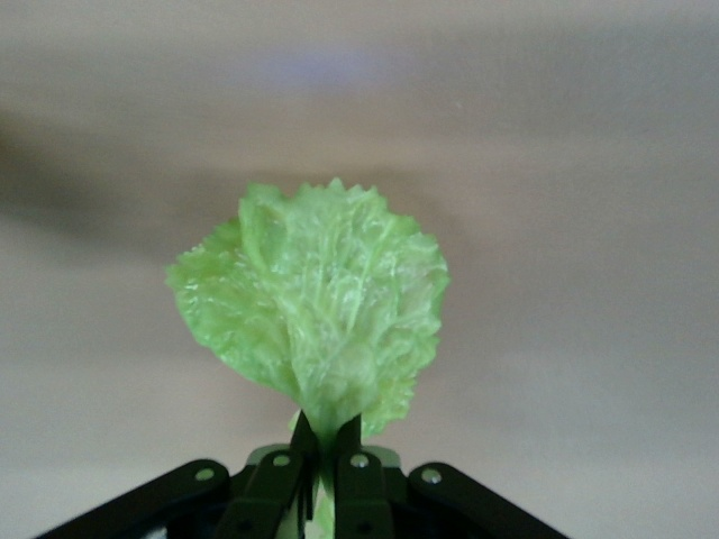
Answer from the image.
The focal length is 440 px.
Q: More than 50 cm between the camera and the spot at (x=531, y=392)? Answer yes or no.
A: no
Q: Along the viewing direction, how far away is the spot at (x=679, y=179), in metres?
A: 0.157
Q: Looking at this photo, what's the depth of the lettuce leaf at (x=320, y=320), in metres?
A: 0.142
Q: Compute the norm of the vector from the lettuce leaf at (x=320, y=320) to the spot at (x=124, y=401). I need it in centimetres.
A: 15.6
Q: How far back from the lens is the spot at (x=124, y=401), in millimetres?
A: 233
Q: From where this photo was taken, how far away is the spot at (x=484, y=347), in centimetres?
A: 20.4
